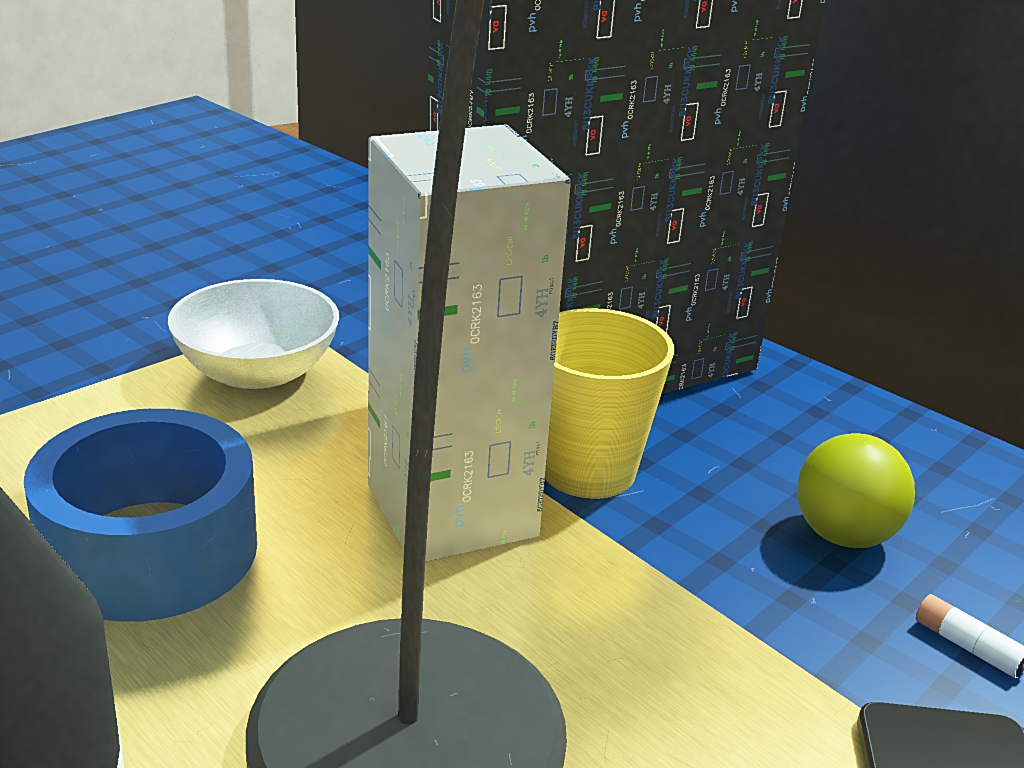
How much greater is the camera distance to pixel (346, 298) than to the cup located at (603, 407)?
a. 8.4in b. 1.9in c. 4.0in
a

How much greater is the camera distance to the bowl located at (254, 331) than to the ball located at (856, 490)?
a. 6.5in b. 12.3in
a

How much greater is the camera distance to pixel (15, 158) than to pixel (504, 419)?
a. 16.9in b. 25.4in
a

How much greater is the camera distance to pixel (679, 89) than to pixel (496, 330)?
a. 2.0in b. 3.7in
b

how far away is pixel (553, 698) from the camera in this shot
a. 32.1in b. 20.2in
b

